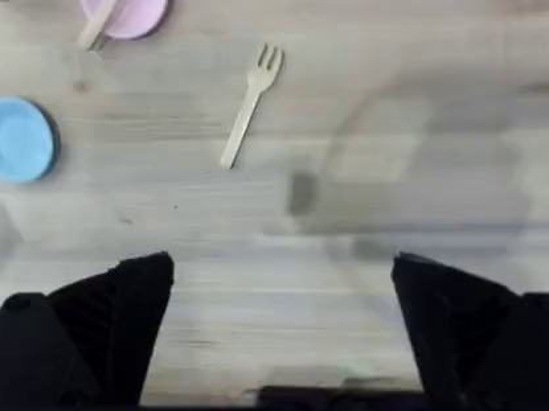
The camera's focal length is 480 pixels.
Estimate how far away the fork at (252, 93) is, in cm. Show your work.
Actual span ≈ 10.5 cm
Edge pixels: (221, 158), (275, 47)
Span in the image = √((275 − 221)² + (158 − 47)²) = 123 px
Distance from the camera = focal length × actual span ÷ span in the image = 480 × 10.5 ÷ 123 = 41.0 cm
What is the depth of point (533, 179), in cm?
40.1
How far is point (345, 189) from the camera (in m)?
0.427
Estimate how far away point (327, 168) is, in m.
0.426
